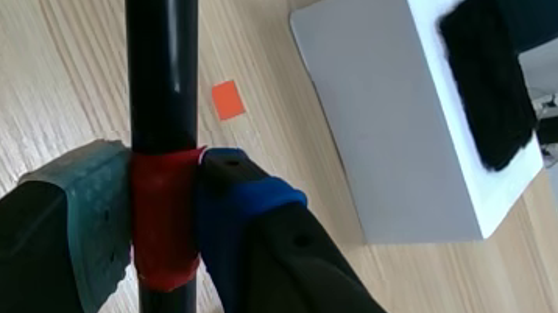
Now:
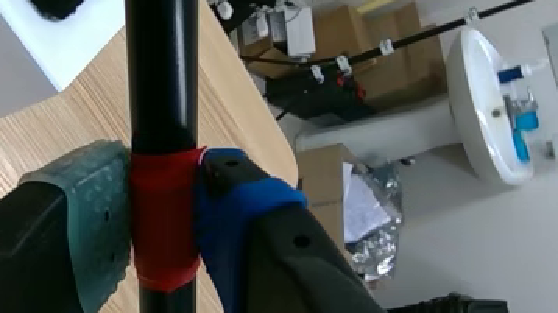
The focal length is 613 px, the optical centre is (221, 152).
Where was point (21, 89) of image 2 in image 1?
[443, 226]
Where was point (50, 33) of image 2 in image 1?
[485, 181]
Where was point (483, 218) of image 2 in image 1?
out of view
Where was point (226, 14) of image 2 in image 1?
hidden
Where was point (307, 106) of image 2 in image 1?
hidden
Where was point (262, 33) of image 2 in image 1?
hidden
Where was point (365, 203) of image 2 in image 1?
out of view
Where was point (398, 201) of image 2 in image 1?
out of view
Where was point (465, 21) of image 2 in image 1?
out of view
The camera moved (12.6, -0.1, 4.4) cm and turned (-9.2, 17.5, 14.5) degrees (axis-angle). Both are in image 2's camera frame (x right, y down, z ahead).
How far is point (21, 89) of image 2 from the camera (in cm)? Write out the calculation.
In image 1: (443, 226)
Lens distortion: small
Without the rotation = (443, 226) rotated by (9.2, -17.5, -14.5) degrees = (247, 94)
Disparity in x = 247 − 21 = 226 px
Pixels from centre = 247 − 221 = 26 px
Depth = (focal length × move right − pixels from centre × move ahead) ÷ disparity = (613 × 12.6 − 26 × 4.4) ÷ 226 = (7723.8 − 114.4) ÷ 226 = 7609.4 ÷ 226 = 33.7 cm
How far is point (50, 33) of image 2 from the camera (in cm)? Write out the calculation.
In image 1: (485, 181)
Lens distortion: small
Without the rotation = (485, 181) rotated by (9.2, -17.5, -14.5) degrees = (273, 44)
Disparity in x = 273 − 50 = 223 px
Pixels from centre = 273 − 221 = 52 px
Depth = (focal length × move right − pixels from centre × move ahead) ÷ disparity = (613 × 12.6 − 52 × 4.4) ÷ 223 = (7723.8 − 228.8) ÷ 223 = 7495 ÷ 223 = 33.6 cm
